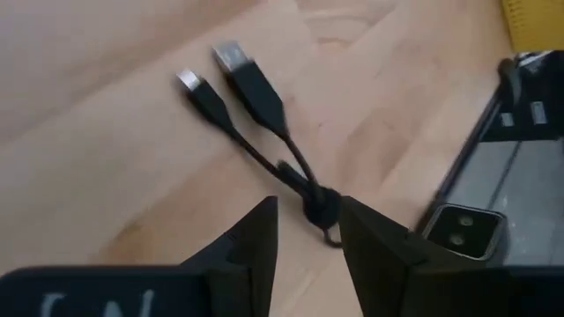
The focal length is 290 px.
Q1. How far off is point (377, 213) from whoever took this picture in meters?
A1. approximately 0.089 m

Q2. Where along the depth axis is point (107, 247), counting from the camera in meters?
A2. approximately 0.108 m

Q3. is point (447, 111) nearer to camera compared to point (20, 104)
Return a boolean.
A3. false

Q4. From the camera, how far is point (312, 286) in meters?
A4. approximately 0.168 m

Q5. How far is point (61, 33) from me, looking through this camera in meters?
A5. approximately 0.100 m

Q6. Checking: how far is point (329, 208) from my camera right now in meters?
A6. approximately 0.151 m

